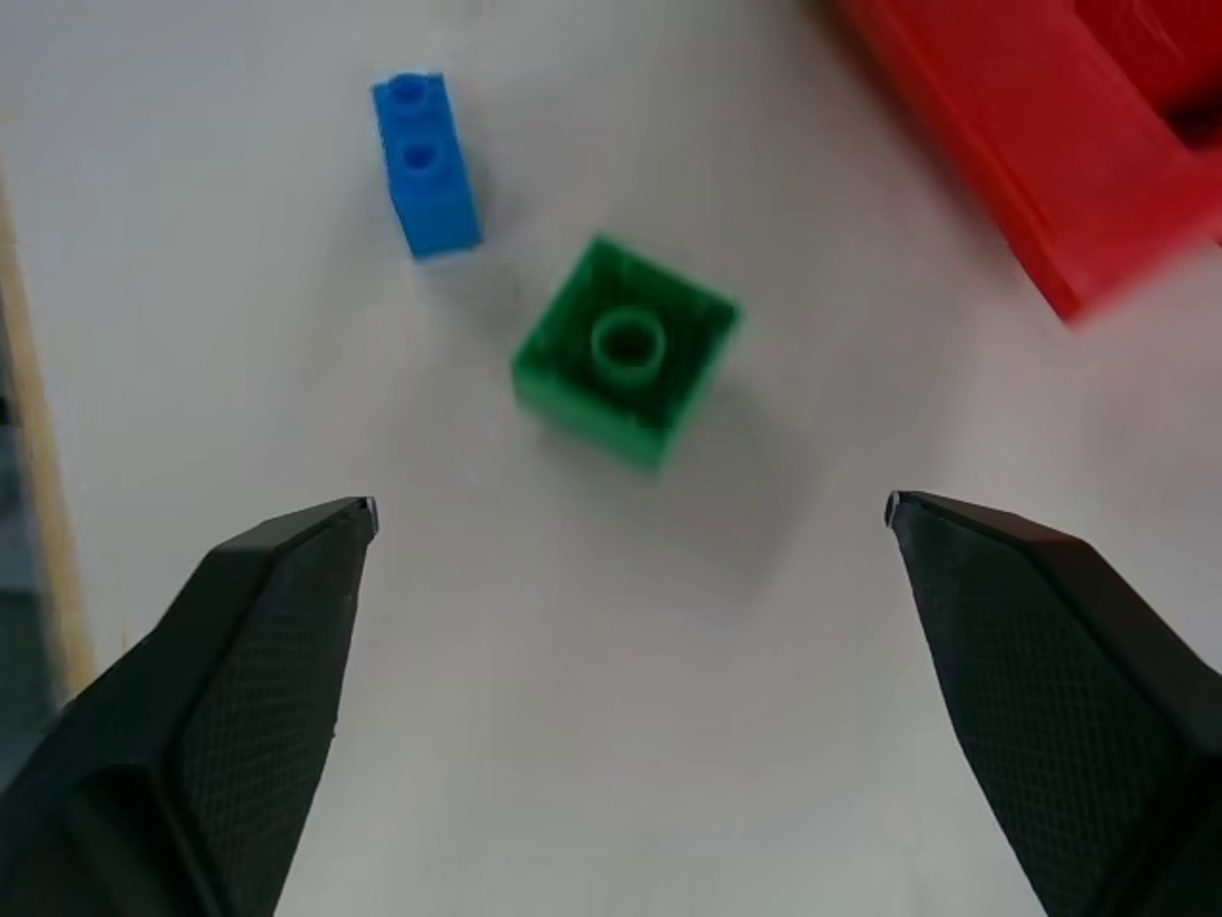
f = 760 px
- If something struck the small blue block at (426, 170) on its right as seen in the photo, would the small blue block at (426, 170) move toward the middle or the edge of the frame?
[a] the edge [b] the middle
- a
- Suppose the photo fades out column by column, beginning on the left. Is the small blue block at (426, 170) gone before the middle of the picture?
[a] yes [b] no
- a
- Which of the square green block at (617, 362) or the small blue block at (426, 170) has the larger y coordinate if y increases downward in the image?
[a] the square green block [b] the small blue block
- a
